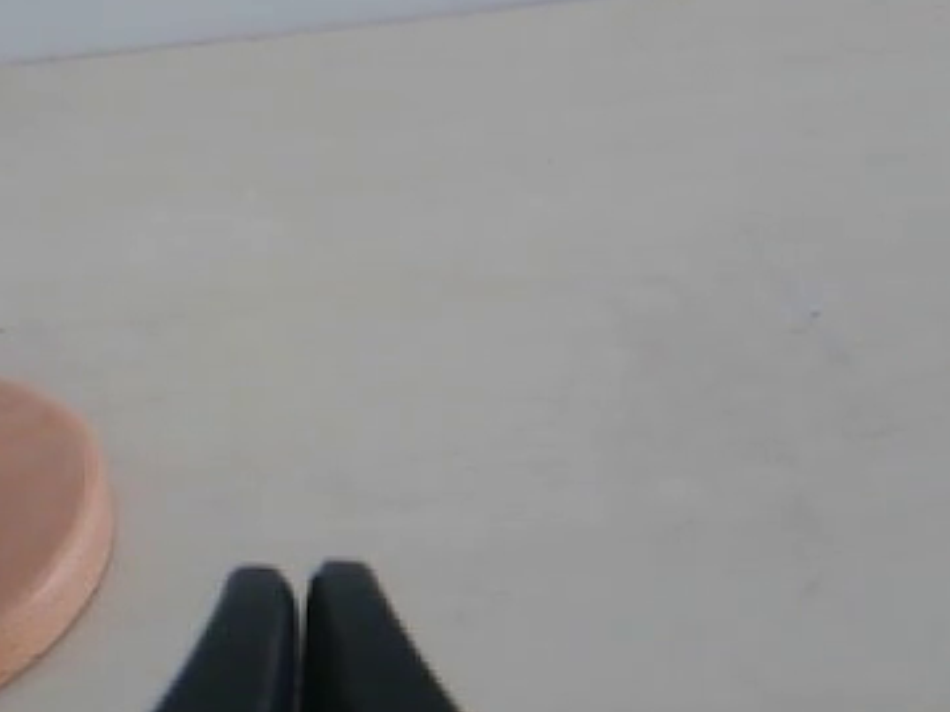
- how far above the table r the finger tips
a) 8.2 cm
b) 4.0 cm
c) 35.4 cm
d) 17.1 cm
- d
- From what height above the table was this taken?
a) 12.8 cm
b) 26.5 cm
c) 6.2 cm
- b
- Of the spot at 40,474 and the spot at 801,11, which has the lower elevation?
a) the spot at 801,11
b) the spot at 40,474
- a
